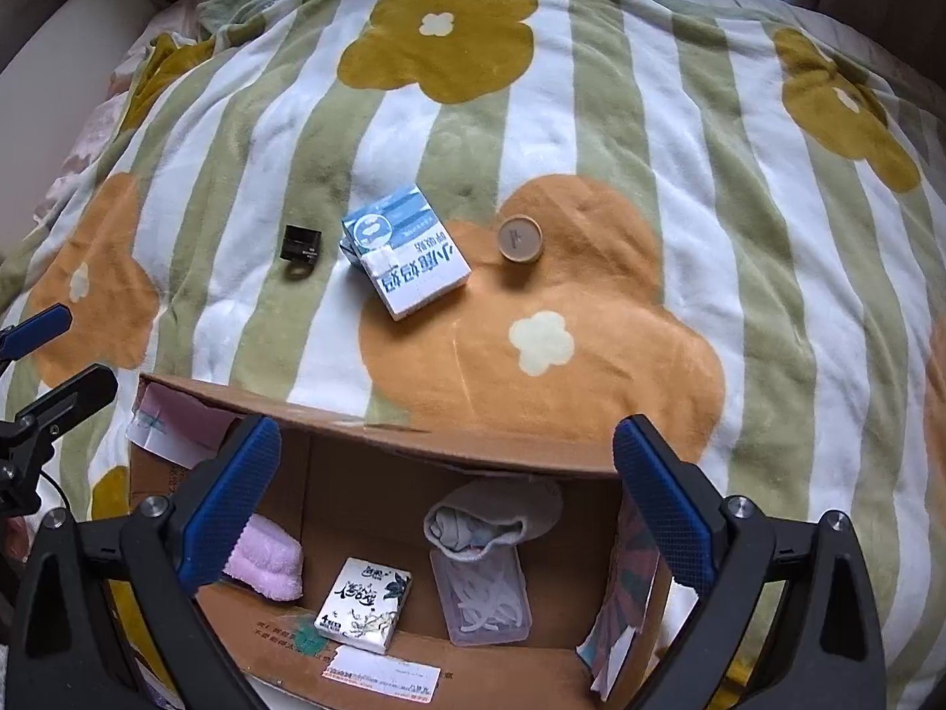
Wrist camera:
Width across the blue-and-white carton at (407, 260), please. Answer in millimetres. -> Probably around 64 mm.
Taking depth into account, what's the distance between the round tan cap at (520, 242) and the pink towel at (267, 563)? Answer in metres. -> It comes to 0.289 m.
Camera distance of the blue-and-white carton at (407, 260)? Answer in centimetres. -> Estimated at 27.7 cm.
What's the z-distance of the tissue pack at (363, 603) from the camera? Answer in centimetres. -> It's roughly 20.3 cm from the lens.
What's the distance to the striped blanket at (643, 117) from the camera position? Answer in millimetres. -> It's about 310 mm away.
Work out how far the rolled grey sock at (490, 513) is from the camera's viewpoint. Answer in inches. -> The camera is 8.0 in from the rolled grey sock at (490, 513).
